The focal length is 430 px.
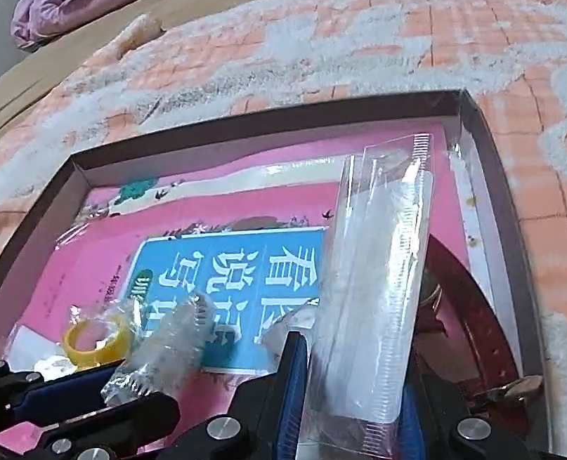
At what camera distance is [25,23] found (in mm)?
1316

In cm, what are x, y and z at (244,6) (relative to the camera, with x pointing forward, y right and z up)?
(64.8, -7.4, 36.8)

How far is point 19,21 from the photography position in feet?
4.302

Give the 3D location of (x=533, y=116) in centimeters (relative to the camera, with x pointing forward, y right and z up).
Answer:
(25.2, 16.8, 8.0)

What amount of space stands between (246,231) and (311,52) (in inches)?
10.19

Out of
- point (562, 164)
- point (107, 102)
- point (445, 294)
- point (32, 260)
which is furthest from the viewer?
point (107, 102)

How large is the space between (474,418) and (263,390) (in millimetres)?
47

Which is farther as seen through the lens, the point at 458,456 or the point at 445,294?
the point at 445,294

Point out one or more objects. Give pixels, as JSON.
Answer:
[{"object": "long clear sleeve", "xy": [380, 270]}]

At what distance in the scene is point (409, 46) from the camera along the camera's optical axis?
1.247 feet

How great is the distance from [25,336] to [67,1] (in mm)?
1500

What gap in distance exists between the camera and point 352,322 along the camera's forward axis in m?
0.114

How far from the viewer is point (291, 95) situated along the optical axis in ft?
1.163

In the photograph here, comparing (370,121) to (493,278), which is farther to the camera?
(370,121)

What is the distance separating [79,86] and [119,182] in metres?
0.356

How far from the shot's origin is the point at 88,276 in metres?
0.263

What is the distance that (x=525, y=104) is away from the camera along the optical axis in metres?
0.264

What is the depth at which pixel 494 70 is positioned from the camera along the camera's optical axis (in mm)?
310
